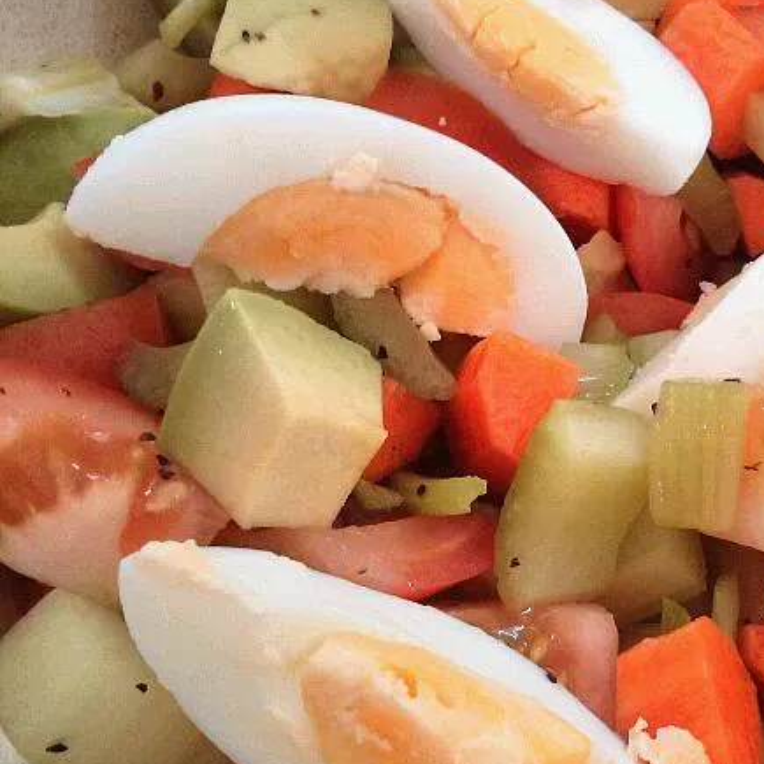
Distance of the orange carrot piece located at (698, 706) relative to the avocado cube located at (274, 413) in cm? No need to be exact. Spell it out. four centimetres
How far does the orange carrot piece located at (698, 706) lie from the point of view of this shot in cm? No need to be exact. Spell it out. eighteen centimetres
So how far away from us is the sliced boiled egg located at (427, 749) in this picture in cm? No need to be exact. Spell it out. sixteen centimetres
